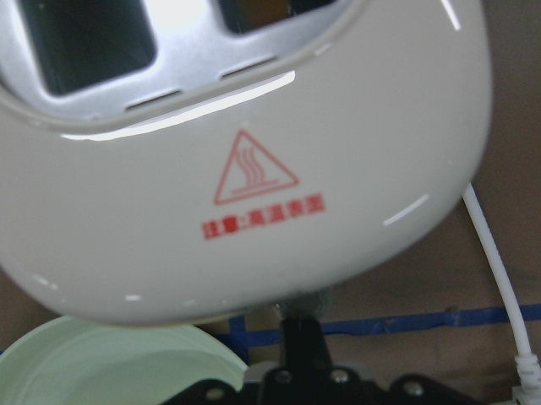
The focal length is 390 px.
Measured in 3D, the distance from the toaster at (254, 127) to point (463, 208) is 19.0 centimeters.
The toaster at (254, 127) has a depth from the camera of 8.2 centimeters.
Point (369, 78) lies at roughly 8.1 centimeters from the camera.
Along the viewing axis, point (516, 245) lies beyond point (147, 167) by 14.8 centimeters.
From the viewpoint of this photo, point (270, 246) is 8.3 centimeters away.
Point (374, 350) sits 23.6 centimeters from the camera.
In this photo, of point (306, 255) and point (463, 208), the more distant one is point (463, 208).
